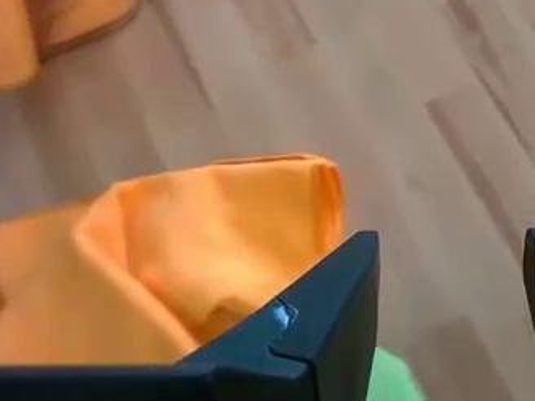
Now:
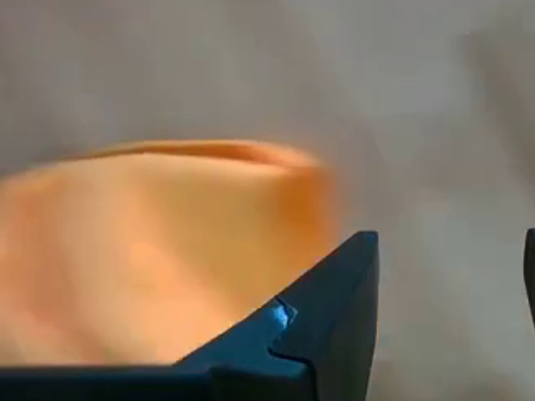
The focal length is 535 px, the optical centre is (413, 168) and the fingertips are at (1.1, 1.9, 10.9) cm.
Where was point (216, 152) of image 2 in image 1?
[269, 160]
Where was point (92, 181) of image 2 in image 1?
[181, 181]
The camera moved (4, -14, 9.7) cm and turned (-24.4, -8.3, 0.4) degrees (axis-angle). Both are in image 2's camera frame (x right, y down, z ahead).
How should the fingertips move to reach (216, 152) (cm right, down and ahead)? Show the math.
Match in image 1: (269, 160)
Lens distortion: small
Without the rotation = (269, 160) rotated by (24.4, 8.3, -0.4) degrees = (339, -80)
Disparity in y = -80 − 152 = -232 px
Pixels from centre = -80 − 168 = -248 px
Depth = (focal length × move down − pixels from centre × move ahead) / disparity = (535 × (-14) − (-248) × 9.7) / (-232) = (-7490 − (-2405.6)) / (-232) = -5084.4 / (-232) = 21.9 cm
Right of the camera = (x − centre x) × depth / focal length = (216 − 413) × 21.9 / 535 = -8.1 cm
Down from the camera = (y − centre y) × depth / focal length = (152 − 168) × 21.9 / 535 = -0.7 cm
From the fingertips = (right, down, depth) − fingertips = (-8.1, -0.7, 21.9) − (1.1, 1.9, 10.9) = (-9.2, -2.6, 11.0) cm
Between the fingers? no
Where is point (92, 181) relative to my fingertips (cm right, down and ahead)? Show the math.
Match in image 1: (181, 181)
Lens distortion: small
Without the rotation = (181, 181) rotated by (24.4, 8.3, -0.4) degrees = (254, -52)
Disparity in y = -52 − 181 = -233 px
Pixels from centre = -52 − 168 = -220 px
Depth = (focal length × move down − pixels from centre × move ahead) / disparity = (535 × (-14) − (-220) × 9.7) / (-233) = (-7490 − (-2134)) / (-233) = -5356 / (-233) = 23.0 cm
Right of the camera ≈ -14.0 cm
Down from the camera ≈ 0.6 cm
From the fingertips = (right, down, depth) − fingertips = (-14.0, 0.6, 23.0) − (1.1, 1.9, 10.9) = (-15.1, -1.3, 12.1) cm
Between the fingers? no
